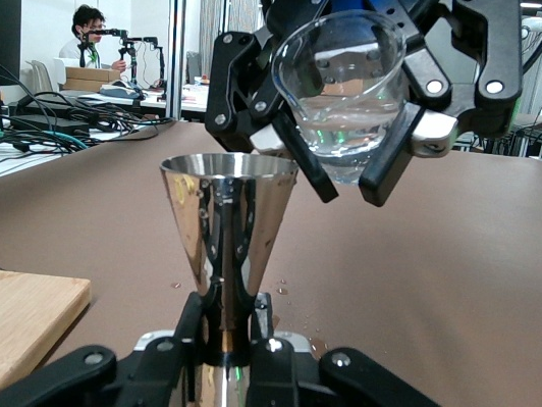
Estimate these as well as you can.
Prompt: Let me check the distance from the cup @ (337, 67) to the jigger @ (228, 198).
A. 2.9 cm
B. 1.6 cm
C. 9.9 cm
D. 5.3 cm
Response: C

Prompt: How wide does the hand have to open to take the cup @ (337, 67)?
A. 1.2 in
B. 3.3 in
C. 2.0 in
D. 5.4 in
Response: C

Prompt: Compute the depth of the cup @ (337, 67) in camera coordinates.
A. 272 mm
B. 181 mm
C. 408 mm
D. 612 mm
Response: B

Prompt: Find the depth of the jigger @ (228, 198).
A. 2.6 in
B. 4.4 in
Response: B

